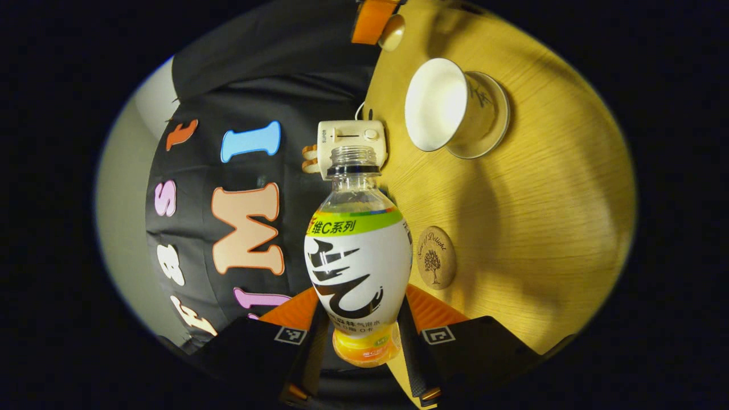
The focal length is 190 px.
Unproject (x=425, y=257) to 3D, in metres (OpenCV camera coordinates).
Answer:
(0.084, 0.076, 0.230)

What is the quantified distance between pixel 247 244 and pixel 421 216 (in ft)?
1.67

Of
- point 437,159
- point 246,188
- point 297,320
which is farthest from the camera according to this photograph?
point 246,188

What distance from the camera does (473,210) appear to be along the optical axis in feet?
0.47

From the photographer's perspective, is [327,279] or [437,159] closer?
[327,279]

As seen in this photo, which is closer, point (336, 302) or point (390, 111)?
point (336, 302)

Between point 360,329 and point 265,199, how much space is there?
548 millimetres

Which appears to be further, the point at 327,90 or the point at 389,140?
the point at 327,90

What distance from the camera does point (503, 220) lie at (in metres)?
0.11

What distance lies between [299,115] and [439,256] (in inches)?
26.97

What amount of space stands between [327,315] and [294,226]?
18.23 inches

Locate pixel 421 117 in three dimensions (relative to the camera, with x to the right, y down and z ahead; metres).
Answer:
(0.046, -0.082, 0.123)

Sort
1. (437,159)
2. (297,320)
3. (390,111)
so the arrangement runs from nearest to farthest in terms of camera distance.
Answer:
(297,320) < (437,159) < (390,111)

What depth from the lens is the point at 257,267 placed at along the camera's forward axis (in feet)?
1.53

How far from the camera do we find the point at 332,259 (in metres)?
0.07

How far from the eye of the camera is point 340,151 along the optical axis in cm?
9.0

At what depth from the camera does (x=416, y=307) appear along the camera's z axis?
0.09 meters

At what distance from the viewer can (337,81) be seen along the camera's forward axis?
617mm

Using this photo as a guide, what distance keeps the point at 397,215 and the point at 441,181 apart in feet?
0.44

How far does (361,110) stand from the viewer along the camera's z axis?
0.61 meters

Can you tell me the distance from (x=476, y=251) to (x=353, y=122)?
12.32 inches

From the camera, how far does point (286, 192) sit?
21.10 inches

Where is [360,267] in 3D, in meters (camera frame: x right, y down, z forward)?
(-0.001, 0.027, 0.070)
